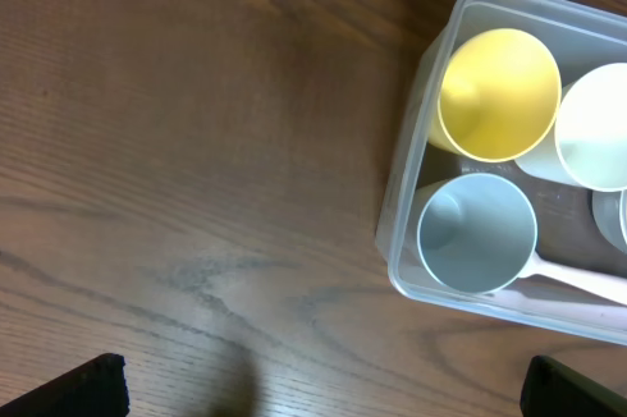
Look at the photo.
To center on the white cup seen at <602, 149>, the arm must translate right.
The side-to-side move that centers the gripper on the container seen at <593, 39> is 6.5 inches right.
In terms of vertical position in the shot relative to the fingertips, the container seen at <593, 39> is further up.
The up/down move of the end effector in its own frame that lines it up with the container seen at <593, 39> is 2.6 inches up.
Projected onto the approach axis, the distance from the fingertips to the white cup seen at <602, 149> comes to 7.7 inches.
